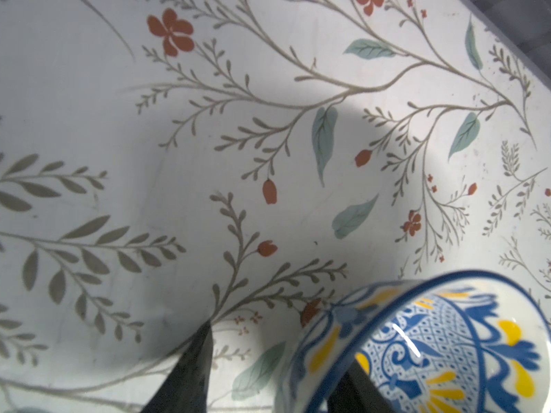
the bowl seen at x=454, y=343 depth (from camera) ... 11.0 cm
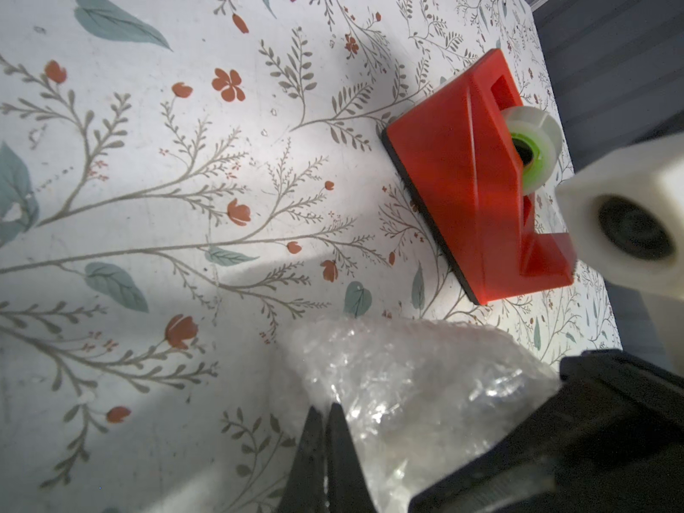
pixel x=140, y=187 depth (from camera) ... 10.7 cm
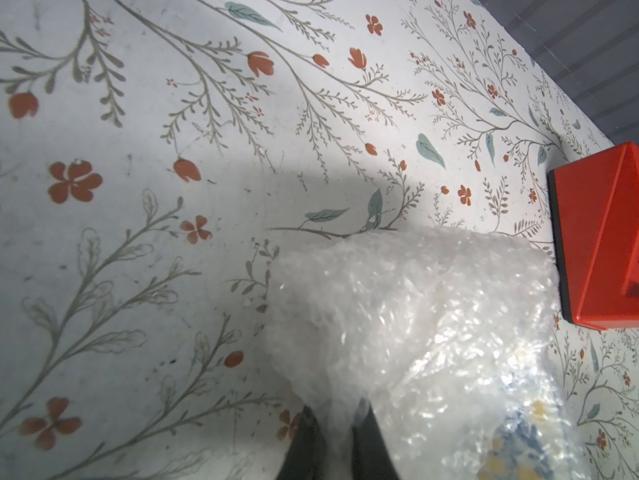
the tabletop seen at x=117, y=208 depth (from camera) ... 11.4 cm
